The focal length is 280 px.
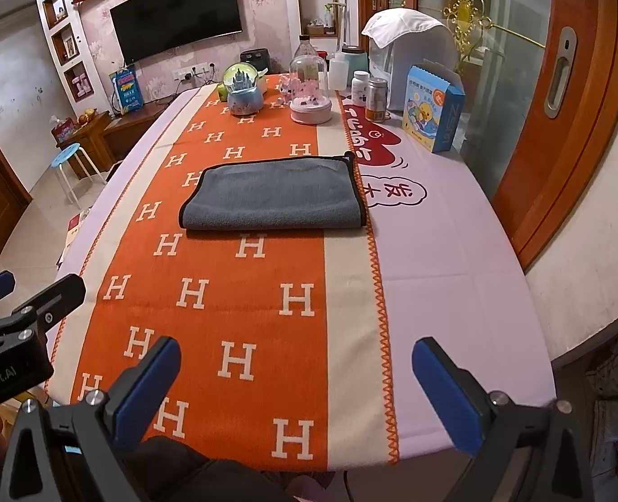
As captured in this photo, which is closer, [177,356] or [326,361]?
[177,356]

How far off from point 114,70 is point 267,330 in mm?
2822

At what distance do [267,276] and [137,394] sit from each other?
0.31m

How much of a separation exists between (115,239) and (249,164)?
308mm

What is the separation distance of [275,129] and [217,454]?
658 millimetres

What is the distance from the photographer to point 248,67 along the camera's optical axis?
61.7cm

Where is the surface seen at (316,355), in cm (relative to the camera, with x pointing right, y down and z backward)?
(1.0, 12.2, -30.6)

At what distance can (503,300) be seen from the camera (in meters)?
0.33

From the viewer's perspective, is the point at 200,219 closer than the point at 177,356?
No

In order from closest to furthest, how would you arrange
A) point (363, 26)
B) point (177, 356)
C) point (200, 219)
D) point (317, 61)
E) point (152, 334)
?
point (177, 356) < point (152, 334) < point (200, 219) < point (317, 61) < point (363, 26)

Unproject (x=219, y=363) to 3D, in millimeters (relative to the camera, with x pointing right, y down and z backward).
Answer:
(-108, 136, -302)

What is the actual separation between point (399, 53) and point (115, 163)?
2596 millimetres

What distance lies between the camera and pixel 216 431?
249mm

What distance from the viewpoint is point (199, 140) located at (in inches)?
24.82

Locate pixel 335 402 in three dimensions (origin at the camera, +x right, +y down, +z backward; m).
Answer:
(0.030, 0.167, -0.270)

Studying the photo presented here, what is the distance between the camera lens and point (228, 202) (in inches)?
17.73

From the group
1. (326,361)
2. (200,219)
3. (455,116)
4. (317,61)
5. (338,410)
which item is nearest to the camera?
(338,410)

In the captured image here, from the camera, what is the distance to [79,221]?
2.461 ft

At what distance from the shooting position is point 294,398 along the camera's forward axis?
0.28 metres

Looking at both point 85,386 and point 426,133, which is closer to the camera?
point 85,386

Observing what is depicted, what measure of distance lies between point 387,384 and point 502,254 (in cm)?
29.7

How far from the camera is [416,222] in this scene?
1.400 ft

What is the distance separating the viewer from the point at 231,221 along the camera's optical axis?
41.0 centimetres
